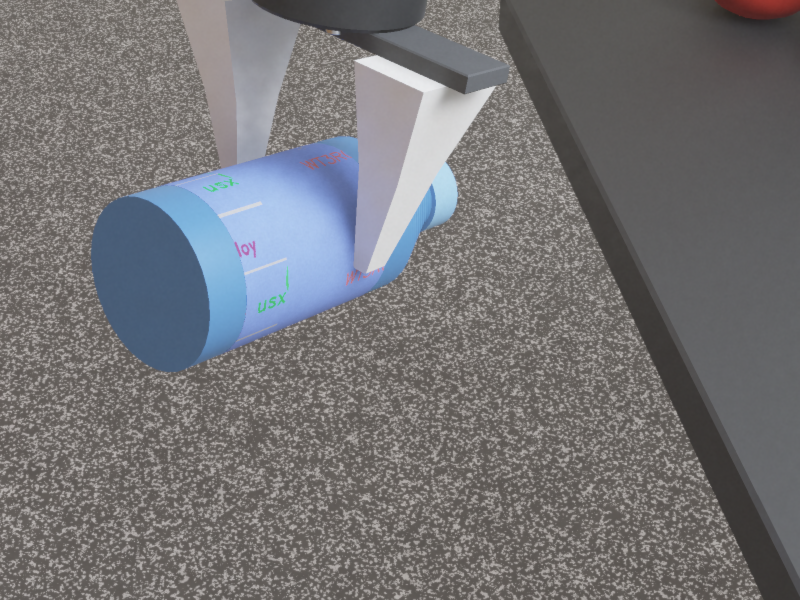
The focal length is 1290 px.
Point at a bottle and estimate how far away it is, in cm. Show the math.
Pixel: (242, 252)
Endpoints: (253, 160), (300, 320)
Span in pixels = √((300 - 253)² + (320 - 160)²) = 167 px
Physical span ≈ 5.5 cm
Depth = focal length · physical span / span in pixels = 1290 · 5.5 / 167 = 42.5 cm
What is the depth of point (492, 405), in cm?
192.1
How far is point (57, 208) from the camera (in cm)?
232.5
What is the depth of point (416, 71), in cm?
38.1
